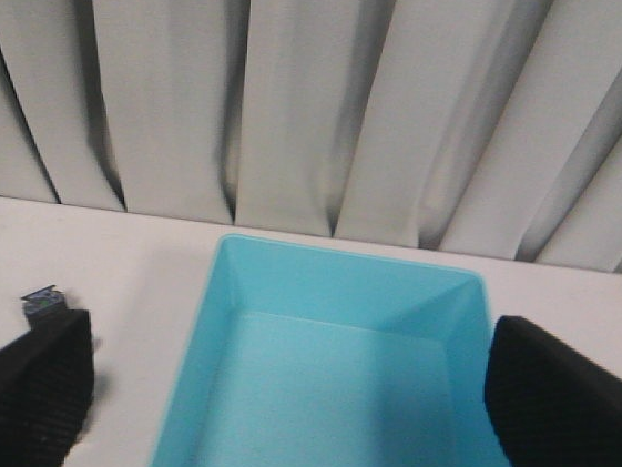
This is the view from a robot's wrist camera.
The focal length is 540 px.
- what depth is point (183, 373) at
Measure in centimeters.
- Approx. 40.0 cm.
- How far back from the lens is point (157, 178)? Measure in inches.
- Approx. 22.8 in.
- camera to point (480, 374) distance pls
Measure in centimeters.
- Approx. 45.4 cm.
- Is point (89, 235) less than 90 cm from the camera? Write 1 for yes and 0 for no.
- 1
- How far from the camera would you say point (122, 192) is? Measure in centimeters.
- Approx. 62.1 cm.
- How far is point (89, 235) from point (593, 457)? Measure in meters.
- Approx. 0.601 m.
